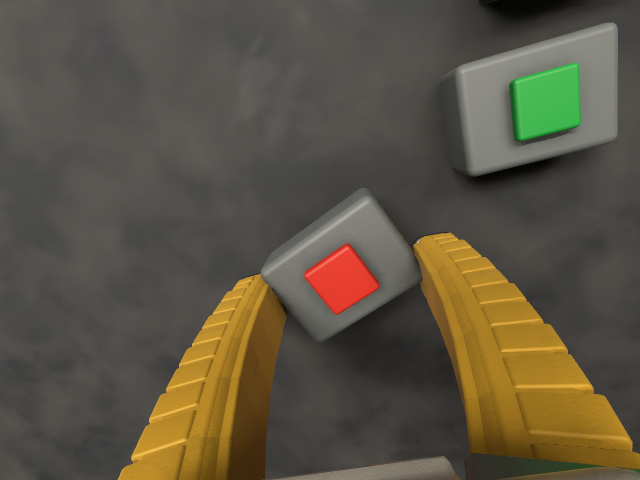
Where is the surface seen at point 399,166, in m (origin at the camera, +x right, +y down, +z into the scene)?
(0.045, -0.041, 0.181)

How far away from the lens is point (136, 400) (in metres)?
0.244

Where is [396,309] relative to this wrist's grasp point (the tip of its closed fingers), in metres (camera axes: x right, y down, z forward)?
(0.036, 0.023, 0.042)

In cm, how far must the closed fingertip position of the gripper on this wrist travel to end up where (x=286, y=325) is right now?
7.1

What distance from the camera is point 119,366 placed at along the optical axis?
0.235 m

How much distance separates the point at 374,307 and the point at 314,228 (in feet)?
0.157

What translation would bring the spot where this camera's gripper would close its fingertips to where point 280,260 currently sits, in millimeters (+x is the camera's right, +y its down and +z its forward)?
(-32, -12, -14)

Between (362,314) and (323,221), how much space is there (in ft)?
0.161

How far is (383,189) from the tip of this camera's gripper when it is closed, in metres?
0.059

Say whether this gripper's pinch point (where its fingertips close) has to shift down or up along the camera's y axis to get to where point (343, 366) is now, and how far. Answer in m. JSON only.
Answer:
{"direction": "down", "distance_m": 0.066}

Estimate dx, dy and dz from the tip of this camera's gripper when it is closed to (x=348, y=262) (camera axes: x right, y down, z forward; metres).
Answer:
(-0.001, -0.012, -0.024)

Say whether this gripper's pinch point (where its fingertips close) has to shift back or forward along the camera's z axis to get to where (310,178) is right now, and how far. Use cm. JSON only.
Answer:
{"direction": "forward", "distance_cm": 1.9}

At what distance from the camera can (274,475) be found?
0.259 metres

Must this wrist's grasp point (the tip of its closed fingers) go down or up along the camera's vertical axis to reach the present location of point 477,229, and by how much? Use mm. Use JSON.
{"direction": "up", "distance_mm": 28}

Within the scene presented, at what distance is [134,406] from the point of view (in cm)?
24.6

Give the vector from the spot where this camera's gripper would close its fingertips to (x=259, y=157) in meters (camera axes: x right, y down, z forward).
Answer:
(-0.048, -0.069, 0.017)

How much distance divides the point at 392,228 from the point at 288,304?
0.062 meters

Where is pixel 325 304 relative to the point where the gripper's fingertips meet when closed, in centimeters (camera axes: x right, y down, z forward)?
(-1.1, 1.0, -1.0)

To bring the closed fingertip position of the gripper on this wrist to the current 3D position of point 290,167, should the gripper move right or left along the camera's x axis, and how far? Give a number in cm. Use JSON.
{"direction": "left", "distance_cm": 3.1}

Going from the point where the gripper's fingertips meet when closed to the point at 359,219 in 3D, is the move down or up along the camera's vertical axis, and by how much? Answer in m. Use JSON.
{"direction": "up", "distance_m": 0.031}
